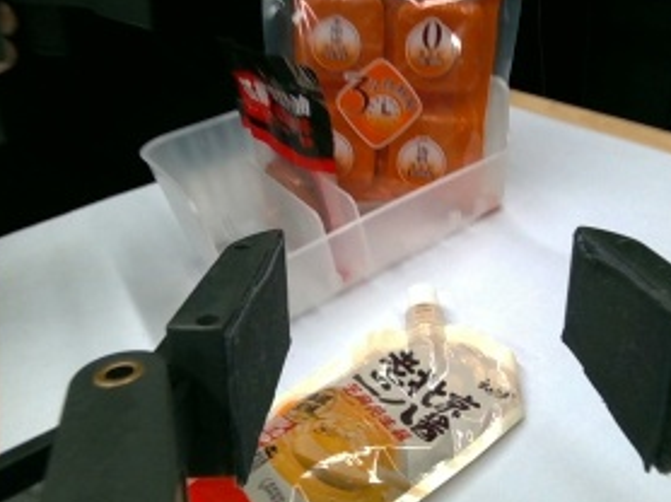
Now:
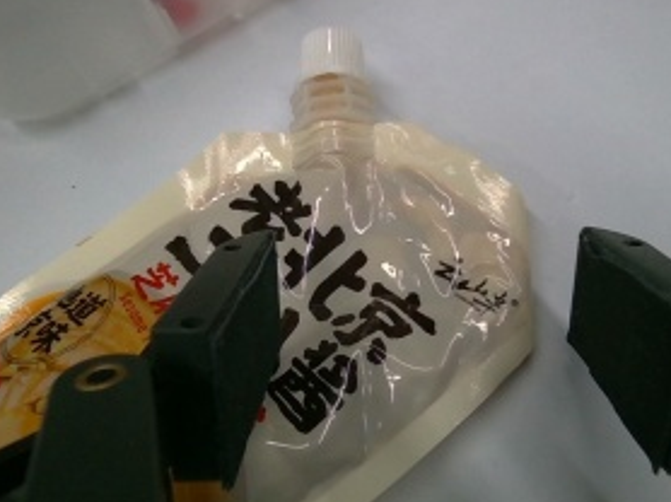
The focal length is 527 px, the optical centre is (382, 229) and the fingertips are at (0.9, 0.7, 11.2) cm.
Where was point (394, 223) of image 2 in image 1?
[458, 367]
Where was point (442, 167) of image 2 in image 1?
[479, 343]
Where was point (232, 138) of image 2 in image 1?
[376, 332]
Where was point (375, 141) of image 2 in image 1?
[446, 332]
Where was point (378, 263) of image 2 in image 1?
[452, 384]
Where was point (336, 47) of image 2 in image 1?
[427, 291]
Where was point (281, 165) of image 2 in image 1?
[401, 343]
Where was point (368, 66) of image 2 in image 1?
[439, 300]
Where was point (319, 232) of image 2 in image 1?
[423, 371]
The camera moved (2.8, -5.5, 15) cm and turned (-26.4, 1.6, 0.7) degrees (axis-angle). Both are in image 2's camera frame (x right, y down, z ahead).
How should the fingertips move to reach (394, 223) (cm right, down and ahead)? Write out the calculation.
In image 1: (458, 367)
Lens distortion: small
Corrected for the turn = (458, 367) rotated by (26.4, -1.6, -0.7) degrees = (442, 119)
Disparity in y = 119 - 223 = -104 px
Pixels from centre = 119 - 229 = -110 px
Depth = (focal length · move down - pixels from centre · move ahead) / disparity = (527 · (-5.5) - (-110) · 15) / (-104) = (-2898.5 - (-1650)) / (-104) = -1248.5 / (-104) = 12.0 cm
Right of the camera = (x - centre x) · depth / focal length = (394 - 382) · 12.0 / 527 = 0.3 cm
Down from the camera = (y - centre y) · depth / focal length = (223 - 229) · 12.0 / 527 = -0.1 cm
Offset = (right, down, depth) - fingertips = (0.3, -0.1, 12.0) - (0.9, 0.7, 11.2) = (-0.6, -0.8, 0.8) cm
Between the fingers? maybe
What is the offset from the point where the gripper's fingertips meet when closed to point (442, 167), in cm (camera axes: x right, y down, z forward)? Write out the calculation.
In image 1: (479, 343)
Lens distortion: small
Corrected for the turn = (479, 343) rotated by (26.4, -1.6, -0.7) degrees = (464, 95)
Disparity in y = 95 - 167 = -72 px
Pixels from centre = 95 - 229 = -134 px
Depth = (focal length · move down - pixels from centre · move ahead) / disparity = (527 · (-5.5) - (-134) · 15) / (-72) = (-2898.5 - (-2010)) / (-72) = -888.5 / (-72) = 12.3 cm
Right of the camera = (x - centre x) · depth / focal length = (442 - 382) · 12.3 / 527 = 1.4 cm
Down from the camera = (y - centre y) · depth / focal length = (167 - 229) · 12.3 / 527 = -1.4 cm
Offset = (right, down, depth) - fingertips = (1.4, -1.4, 12.3) - (0.9, 0.7, 11.2) = (0.5, -2.1, 1.1) cm
Between the fingers? no
